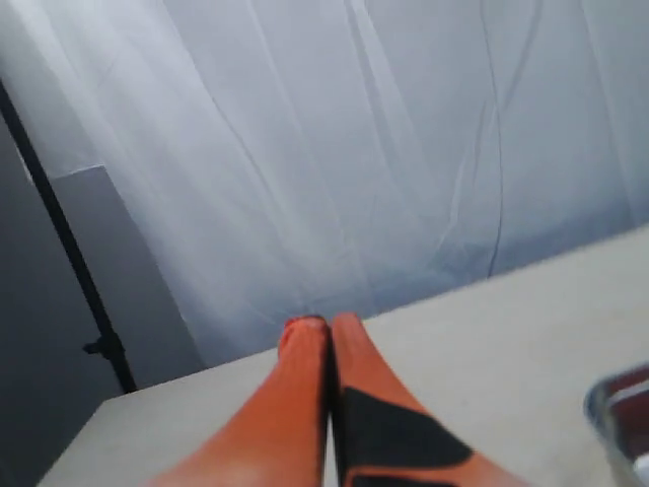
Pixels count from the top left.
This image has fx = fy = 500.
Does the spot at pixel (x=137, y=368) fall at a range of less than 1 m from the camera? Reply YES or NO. YES
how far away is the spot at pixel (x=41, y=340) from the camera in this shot Its depth is about 0.815 m.
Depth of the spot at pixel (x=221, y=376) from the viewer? 0.717 m from the camera.
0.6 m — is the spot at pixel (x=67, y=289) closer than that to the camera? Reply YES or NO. NO
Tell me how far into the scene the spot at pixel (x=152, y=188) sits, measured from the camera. The depth is 0.737 m.
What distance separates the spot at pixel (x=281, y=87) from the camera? Depth: 0.692 m.
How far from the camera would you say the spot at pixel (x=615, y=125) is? The depth is 0.718 m.
